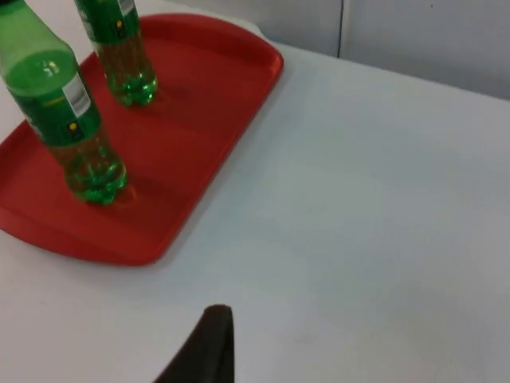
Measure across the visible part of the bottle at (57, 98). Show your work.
Physical size ≈ 5.7 cm
Endpoints: (25, 115), (85, 85)
Size in the image = sqrt((85 - 25)^2 + (115 - 85)^2) = 67 px
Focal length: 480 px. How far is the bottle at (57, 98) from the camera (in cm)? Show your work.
Distance = focal length * physical size / size in the image = 480 * 5.7 / 67 = 40.8 cm
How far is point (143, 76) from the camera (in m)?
0.598
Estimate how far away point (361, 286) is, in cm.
45.6
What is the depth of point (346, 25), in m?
0.639
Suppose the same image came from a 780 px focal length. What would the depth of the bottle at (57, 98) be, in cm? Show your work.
Distance = focal length * physical size / size in the image = 780 * 5.7 / 67 = 66.4 cm
